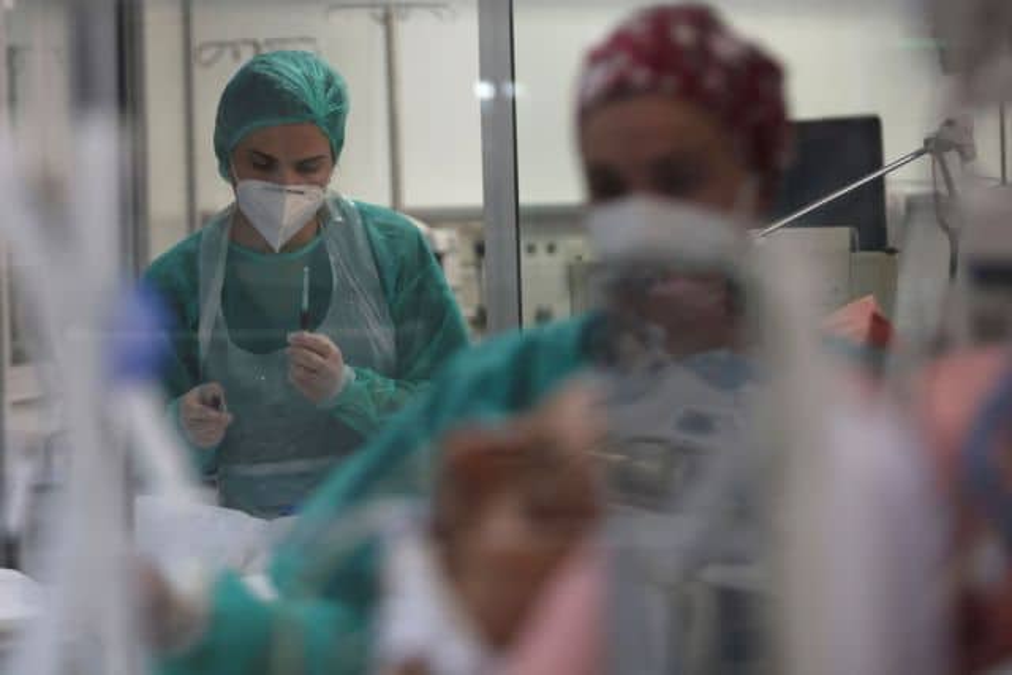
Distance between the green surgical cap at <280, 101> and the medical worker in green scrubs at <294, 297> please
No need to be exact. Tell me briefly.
0.3 m or so.
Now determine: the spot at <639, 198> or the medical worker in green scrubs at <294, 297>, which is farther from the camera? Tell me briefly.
The medical worker in green scrubs at <294, 297> is more distant.
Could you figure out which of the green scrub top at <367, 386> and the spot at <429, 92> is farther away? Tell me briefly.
The spot at <429, 92> lies farther out.
